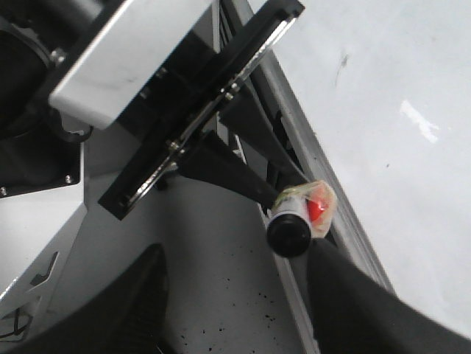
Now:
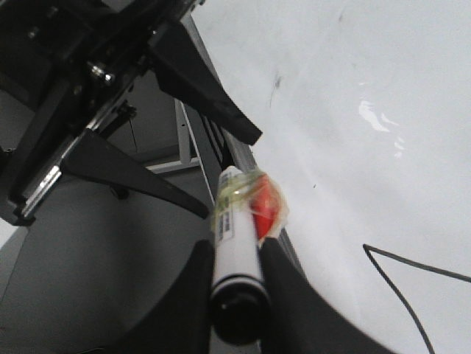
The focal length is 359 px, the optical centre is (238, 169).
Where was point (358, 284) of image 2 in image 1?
[440, 265]
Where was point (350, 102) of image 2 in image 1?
[429, 77]
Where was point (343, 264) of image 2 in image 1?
[422, 245]
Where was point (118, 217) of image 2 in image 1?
[159, 208]
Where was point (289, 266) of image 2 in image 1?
on the gripper
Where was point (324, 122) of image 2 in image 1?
[399, 99]
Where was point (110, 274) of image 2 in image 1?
hidden
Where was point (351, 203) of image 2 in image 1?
[431, 181]
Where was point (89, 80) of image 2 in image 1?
moved
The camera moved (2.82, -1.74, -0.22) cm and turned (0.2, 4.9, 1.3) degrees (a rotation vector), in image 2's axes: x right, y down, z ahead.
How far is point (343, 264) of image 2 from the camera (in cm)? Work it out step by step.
Match in image 1: (422, 245)
Lens distortion: small
Corrected for the turn = (422, 245) rotated by (-0.2, -4.9, -1.3) degrees = (386, 240)
Shift in x = 386 − 343 = 43 px
Pixels from centre = 386 − 238 = 148 px
Depth = (focal length × move right − pixels from centre × move ahead) / shift = (359 × 2.82 − 148 × (-0.22)) / 43 = (1012.38 − (-32.56)) / 43 = 1044.94 / 43 = 24.3 cm
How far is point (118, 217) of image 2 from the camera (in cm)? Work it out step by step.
Match in image 1: (159, 208)
Lens distortion: small
Corrected for the turn = (159, 208) rotated by (-0.2, -4.9, -1.3) degrees = (127, 212)
Shift in x = 127 − 118 = 9 px, too small to triangulate
Estimated depth ≈ 133.5 cm
